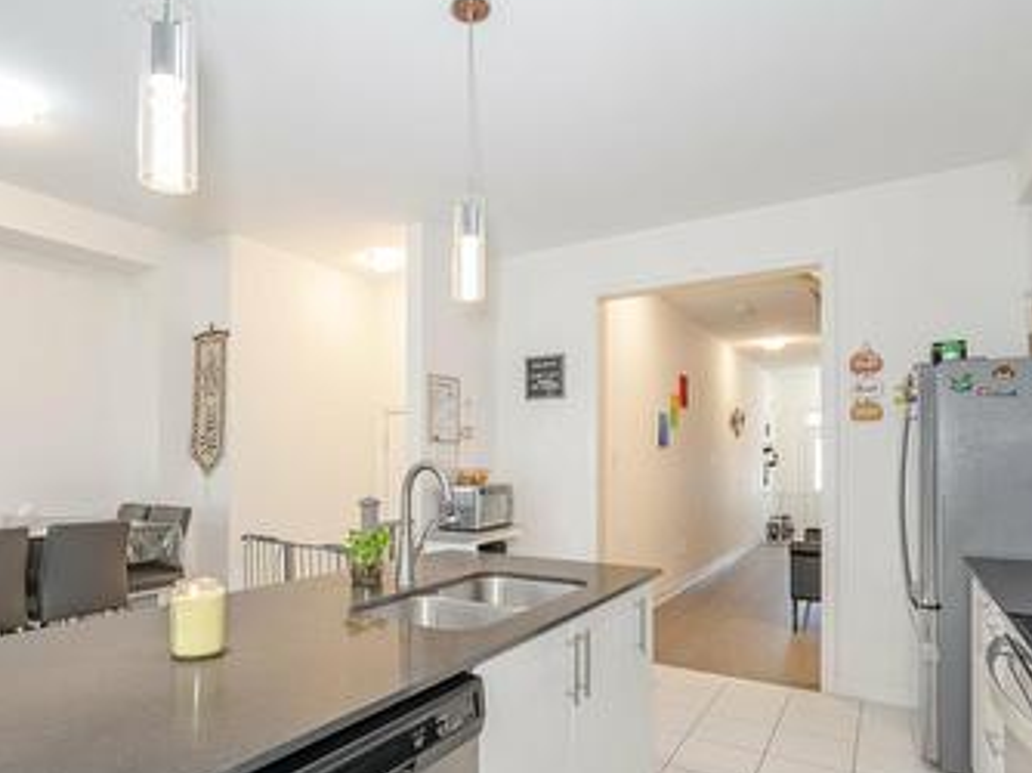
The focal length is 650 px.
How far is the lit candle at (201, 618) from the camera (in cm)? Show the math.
Opposite edges: (197, 577), (197, 659)
Physical size ≈ 16.0 cm
Apparent size = 659 - 577 = 82 px
Distance = focal length · physical size / apparent size = 650 · 16.0 / 82 = 126.8 cm
